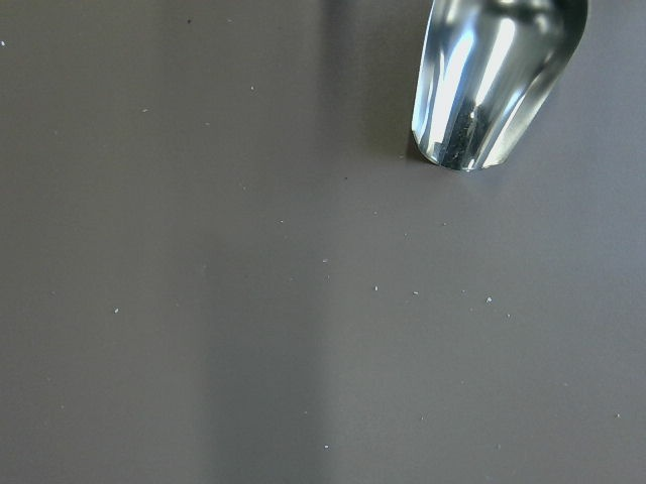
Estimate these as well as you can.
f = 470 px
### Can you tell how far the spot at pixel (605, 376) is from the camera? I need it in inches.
13.0 in

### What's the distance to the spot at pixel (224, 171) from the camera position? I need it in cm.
34.9 cm

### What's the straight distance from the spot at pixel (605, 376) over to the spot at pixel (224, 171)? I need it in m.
0.312 m

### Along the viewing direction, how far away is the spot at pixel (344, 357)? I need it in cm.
34.4 cm

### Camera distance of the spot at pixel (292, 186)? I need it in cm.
34.6 cm

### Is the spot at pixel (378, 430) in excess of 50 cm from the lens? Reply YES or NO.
NO

